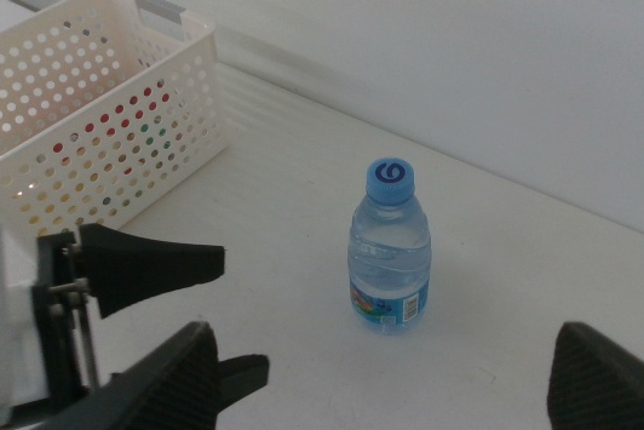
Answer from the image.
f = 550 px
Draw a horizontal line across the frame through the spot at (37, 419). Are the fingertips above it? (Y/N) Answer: Y.
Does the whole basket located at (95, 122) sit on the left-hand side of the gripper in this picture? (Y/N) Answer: Y
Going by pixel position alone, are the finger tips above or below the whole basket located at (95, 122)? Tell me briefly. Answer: The finger tips appear below the whole basket located at (95, 122) in the camera image.
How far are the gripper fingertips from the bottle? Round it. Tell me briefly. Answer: 10 inches.
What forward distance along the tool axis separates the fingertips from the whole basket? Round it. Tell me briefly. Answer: Roughly 14 inches.
